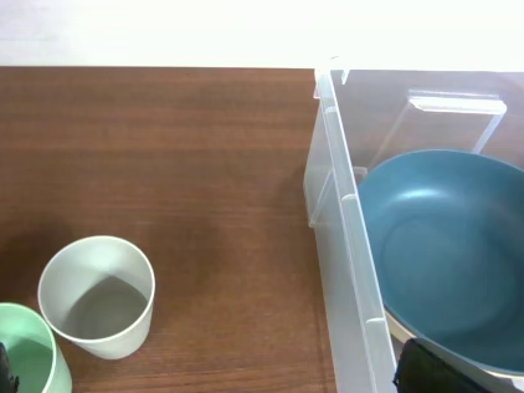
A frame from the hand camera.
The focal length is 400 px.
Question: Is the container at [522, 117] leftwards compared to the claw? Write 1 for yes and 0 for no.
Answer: 0

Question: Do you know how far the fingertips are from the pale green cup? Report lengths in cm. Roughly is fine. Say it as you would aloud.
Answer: twenty-three centimetres

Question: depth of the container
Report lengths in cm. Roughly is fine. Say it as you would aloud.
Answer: thirty-eight centimetres

